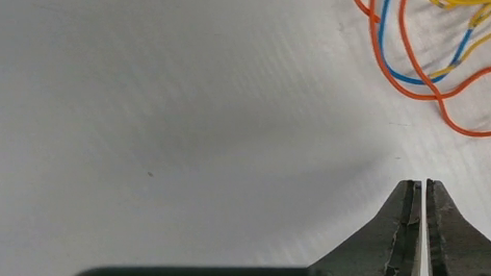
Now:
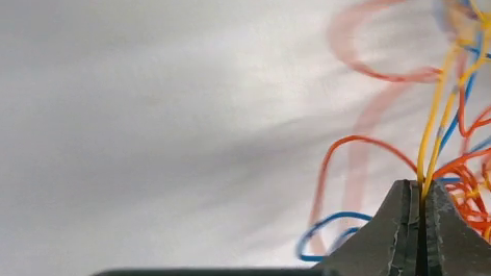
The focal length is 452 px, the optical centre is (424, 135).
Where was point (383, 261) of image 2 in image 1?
on the gripper
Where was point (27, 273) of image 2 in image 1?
[72, 155]
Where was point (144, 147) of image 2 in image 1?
out of view
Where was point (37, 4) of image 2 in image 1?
out of view
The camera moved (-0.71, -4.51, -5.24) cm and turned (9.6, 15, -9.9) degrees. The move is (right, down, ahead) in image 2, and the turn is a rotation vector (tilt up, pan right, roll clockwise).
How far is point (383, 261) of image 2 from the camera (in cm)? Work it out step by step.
Same point in image 1: it moves with the camera, so can't triangulate
Depth by eye ≈ 8.1 cm
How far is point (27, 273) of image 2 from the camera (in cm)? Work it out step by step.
Same point in image 1: (72, 155)
Lens distortion: small
Without the rotation = (72, 155) rotated by (-9.6, -15, 9.9) degrees = (-185, 157)
Shift in x = -185 - 27 = -212 px
Pixels from centre = -185 - 424 = -609 px
Depth = (focal length × move right - pixels from centre × move ahead) / shift = (452 × (-0.71) - (-609) × (-5.24)) / (-212) = (-320.92 - 3191.16) / (-212) = -3512.08 / (-212) = 16.6 cm
